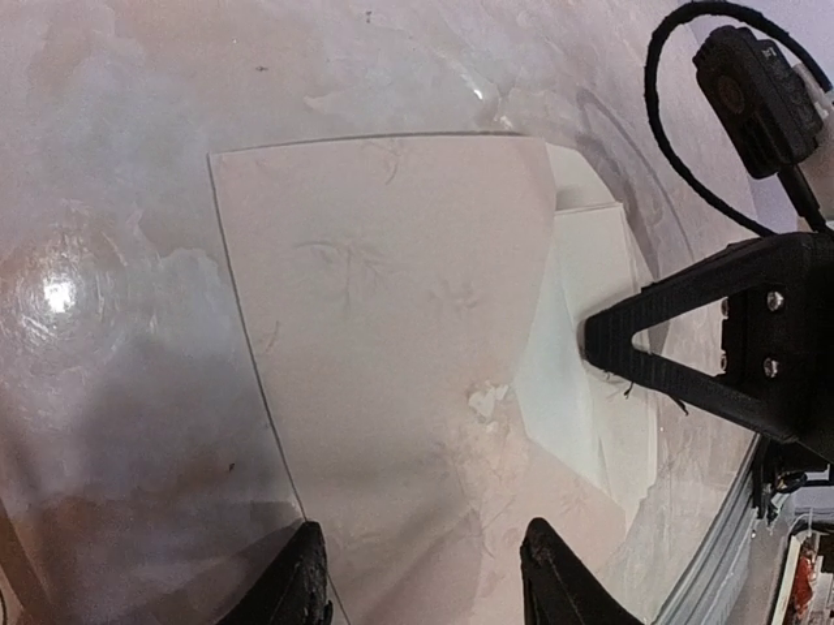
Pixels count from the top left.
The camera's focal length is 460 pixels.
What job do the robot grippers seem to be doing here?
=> Folding or opening paper
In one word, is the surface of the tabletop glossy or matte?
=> Glossy
What forward advance puts the fingertips level with the spot at (580, 383)?
=> approximately 2.4 inches
How much farther forward along the approach axis is the envelope at (392, 327) than the fingertips?
=> approximately 1.5 inches
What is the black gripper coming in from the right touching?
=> Pale folded paper
